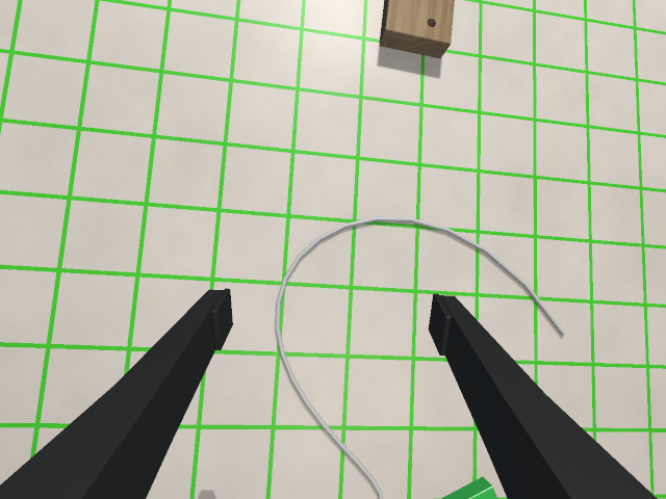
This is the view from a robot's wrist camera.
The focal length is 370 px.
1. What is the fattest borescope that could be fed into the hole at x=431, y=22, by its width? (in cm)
About 0.7 centimeters.
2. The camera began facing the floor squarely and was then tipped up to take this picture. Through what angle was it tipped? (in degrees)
About 10 deg.
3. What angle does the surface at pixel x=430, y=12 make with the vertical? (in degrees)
About 90 deg.
